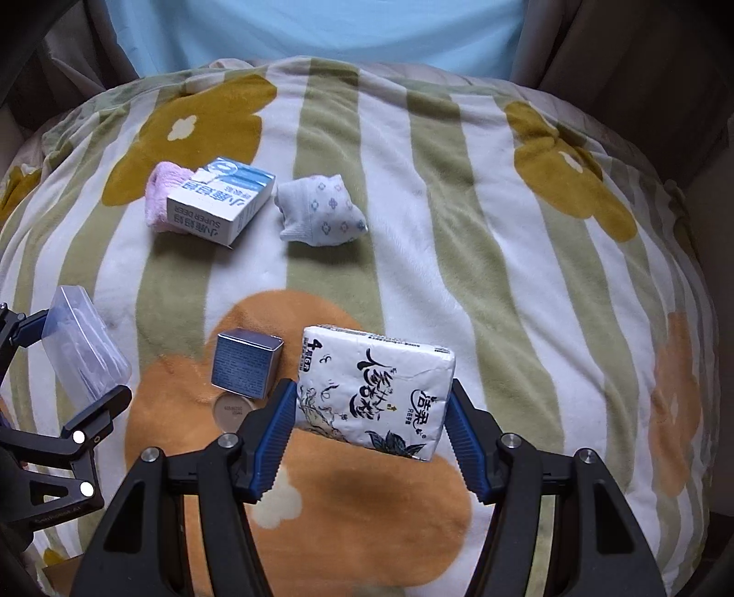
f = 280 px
pixel <568, 437> depth estimate	174 mm
closer: the blue cube box at <245, 364> or the patterned white sock at <320, 213>	the blue cube box
farther one between the white tissue pack at <374, 391> and the beige round jar at <234, 408>	the beige round jar
distance from camera to the soft striped blanket at <458, 229>	258 mm
farthest of pixel <428, 226> and the white-blue carton at <220, 204>	pixel <428, 226>
